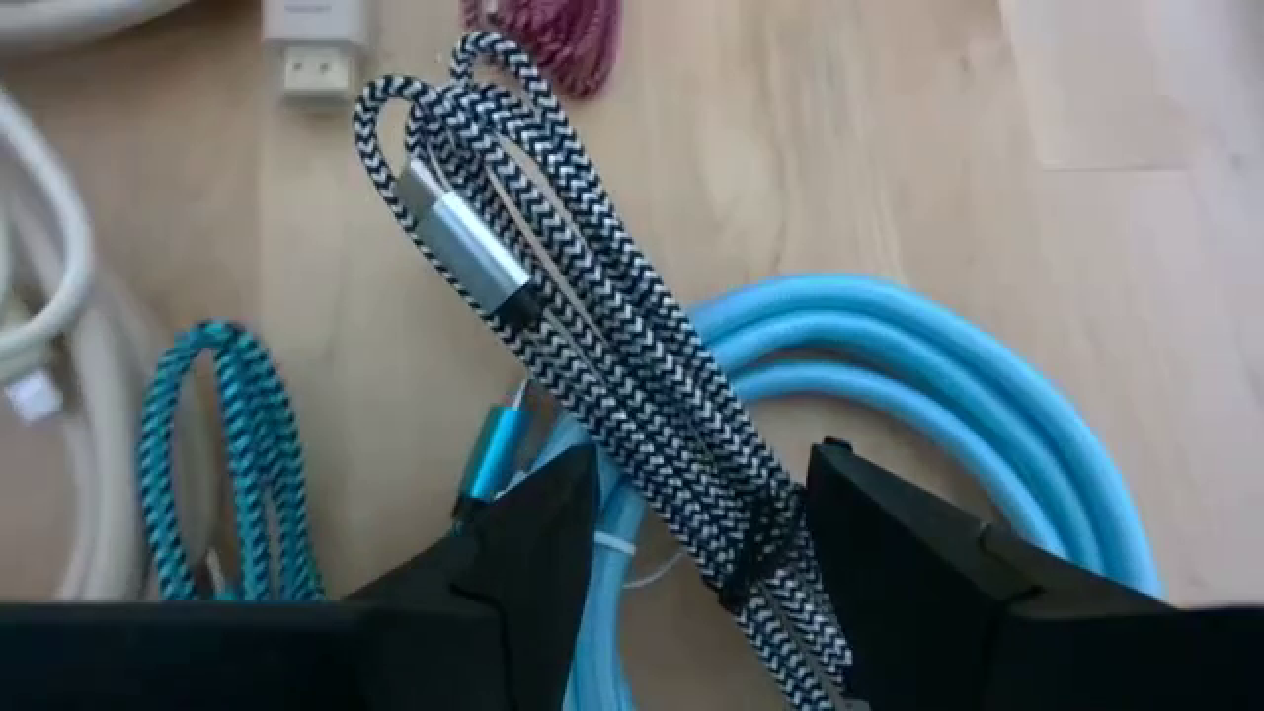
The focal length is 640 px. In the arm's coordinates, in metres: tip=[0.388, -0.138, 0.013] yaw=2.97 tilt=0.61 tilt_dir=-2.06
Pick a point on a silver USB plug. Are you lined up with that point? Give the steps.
Silver USB plug: pixel (465, 249)
Spot straight below the gripper: (695, 467)
Gap right in the image ~ -0.038 m
Gap up in the image ~ 0.028 m
Image right, in the arm's axes = (cos(yaw), sin(yaw)) = (cos(2.97), sin(2.97)) = (-0.985, 0.171)
Image up, in the arm's axes = (-sin(yaw), cos(yaw)) = (-0.171, -0.985)
Move = gap right * image right + gap up * image up = -0.038 * (-0.985, 0.171) + 0.028 * (-0.171, -0.985) = (0.033, -0.034) m
Goal = tip + move = (0.388, -0.138) + (0.033, -0.034) = (0.421, -0.172) m
Distance to move = sqrt(0.033**2 + (-0.034)**2) = 0.047 m
Lined up (within 0.02 m)? 0.047 >= 0.02, so no
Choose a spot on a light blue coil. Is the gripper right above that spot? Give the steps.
Light blue coil: pixel (948, 395)
Spot straight below the gripper: (695, 467)
Gap right in the image ~ 0.055 m
Gap up in the image ~ 0.015 m
Image right, in the arm's axes = (cos(yaw), sin(yaw)) = (cos(2.97), sin(2.97)) = (-0.985, 0.171)
Image up, in the arm's axes = (-sin(yaw), cos(yaw)) = (-0.171, -0.985)
Move = gap right * image right + gap up * image up = 0.055 * (-0.985, 0.171) + 0.015 * (-0.171, -0.985) = (-0.057, -0.005) m
Goal = tip + move = (0.388, -0.138) + (-0.057, -0.005) = (0.331, -0.143) m
Distance to move = sqrt((-0.057)**2 + (-0.005)**2) = 0.057 m
Lined up (within 0.02 m)? 0.057 >= 0.02, so no
